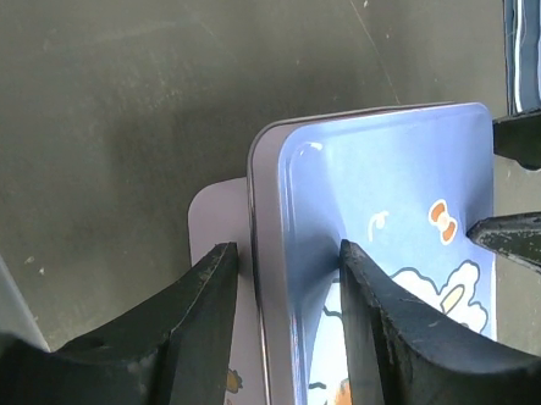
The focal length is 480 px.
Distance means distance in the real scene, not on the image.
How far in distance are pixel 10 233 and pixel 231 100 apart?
86mm

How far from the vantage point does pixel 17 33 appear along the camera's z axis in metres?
0.132

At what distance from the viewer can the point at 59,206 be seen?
14.7 cm

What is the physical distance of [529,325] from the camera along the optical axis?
15.35 inches

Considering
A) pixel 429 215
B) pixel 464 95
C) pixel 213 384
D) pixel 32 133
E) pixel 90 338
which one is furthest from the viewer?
pixel 464 95

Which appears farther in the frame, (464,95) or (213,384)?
(464,95)

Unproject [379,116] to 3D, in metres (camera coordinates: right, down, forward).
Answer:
(0.035, -0.027, 0.151)

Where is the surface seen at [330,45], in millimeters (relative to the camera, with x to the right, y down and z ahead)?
(26, -67, 202)

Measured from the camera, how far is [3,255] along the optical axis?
14.0 centimetres

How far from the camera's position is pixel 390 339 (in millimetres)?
78

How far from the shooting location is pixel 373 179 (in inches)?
6.05

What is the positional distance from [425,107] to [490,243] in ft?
0.197

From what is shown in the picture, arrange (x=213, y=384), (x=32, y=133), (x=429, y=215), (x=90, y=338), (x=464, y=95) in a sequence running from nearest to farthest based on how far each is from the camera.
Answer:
(x=90, y=338) < (x=213, y=384) < (x=32, y=133) < (x=429, y=215) < (x=464, y=95)

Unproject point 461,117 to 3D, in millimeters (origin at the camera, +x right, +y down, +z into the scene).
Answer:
(73, -32, 179)

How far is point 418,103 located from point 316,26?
0.080 metres

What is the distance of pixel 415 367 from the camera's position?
0.061m

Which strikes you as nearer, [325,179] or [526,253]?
[325,179]

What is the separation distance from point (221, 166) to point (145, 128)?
33mm

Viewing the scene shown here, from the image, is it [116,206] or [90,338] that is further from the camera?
[116,206]

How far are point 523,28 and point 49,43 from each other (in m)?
0.282

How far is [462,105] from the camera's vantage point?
0.589 ft

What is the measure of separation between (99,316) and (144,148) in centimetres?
5.9

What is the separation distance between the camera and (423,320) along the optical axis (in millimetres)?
86
